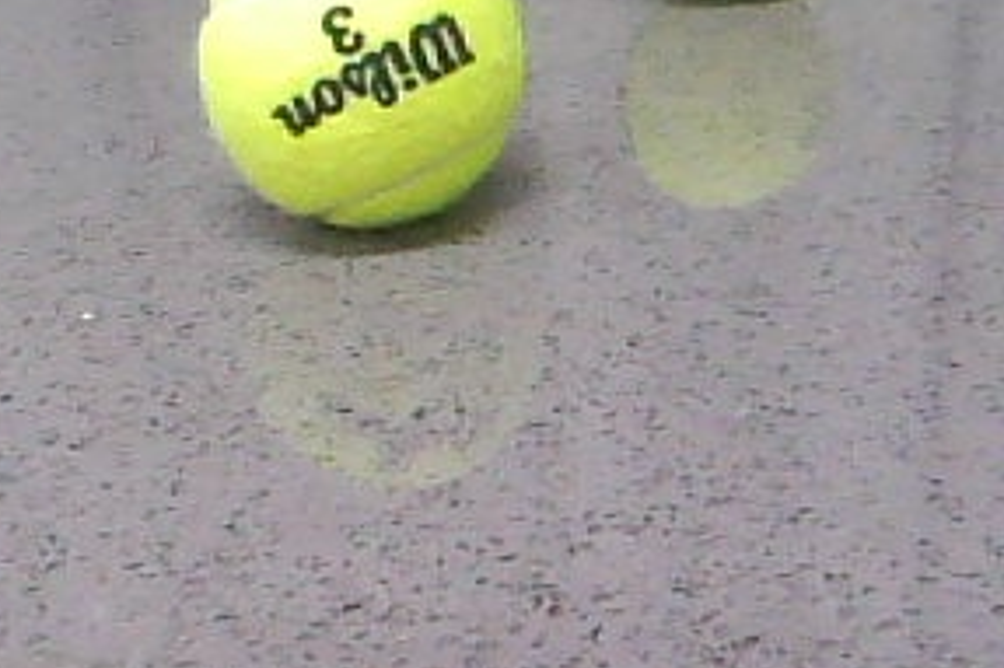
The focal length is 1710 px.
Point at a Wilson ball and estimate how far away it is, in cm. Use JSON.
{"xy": [365, 57], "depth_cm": 33.1}
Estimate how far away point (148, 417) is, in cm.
30.3
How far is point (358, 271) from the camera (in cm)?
35.1
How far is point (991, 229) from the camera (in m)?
0.34
